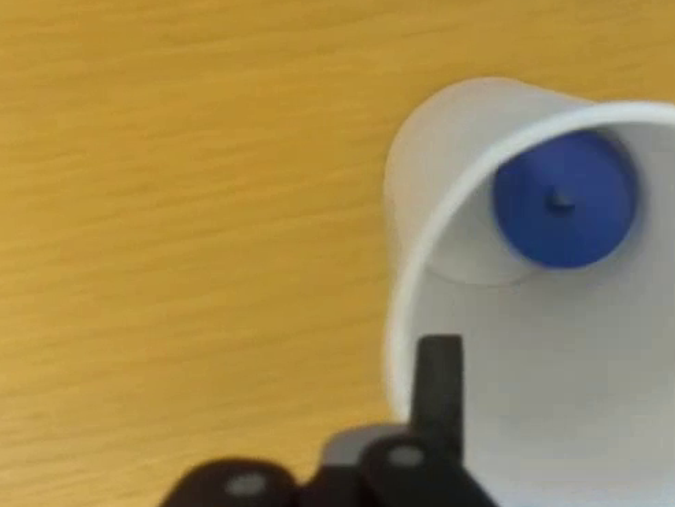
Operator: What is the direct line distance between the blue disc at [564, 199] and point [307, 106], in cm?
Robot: approx 7.4 centimeters
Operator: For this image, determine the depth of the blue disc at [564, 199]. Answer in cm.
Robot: Depth: 26.9 centimeters.
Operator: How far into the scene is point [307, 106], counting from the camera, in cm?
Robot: Its depth is about 27.3 centimeters.
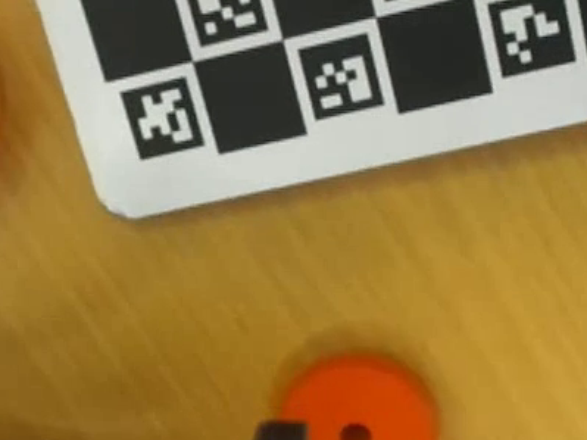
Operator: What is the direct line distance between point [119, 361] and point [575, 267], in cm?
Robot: approx 11.0 centimeters
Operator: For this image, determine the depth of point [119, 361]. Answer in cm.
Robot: Depth: 26.1 centimeters.
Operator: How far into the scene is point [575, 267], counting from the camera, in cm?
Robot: Its depth is about 23.9 centimeters.
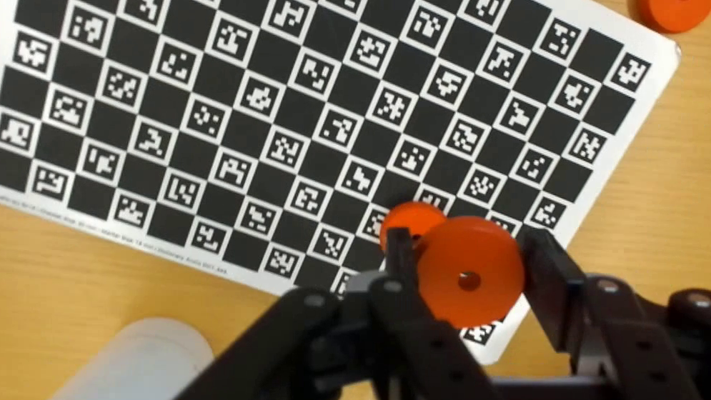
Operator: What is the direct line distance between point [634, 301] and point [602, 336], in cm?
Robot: approx 2.6 centimeters
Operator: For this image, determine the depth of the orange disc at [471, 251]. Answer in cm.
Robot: Depth: 16.0 centimeters.
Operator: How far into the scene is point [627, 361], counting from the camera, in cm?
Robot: Its depth is about 9.1 centimeters.
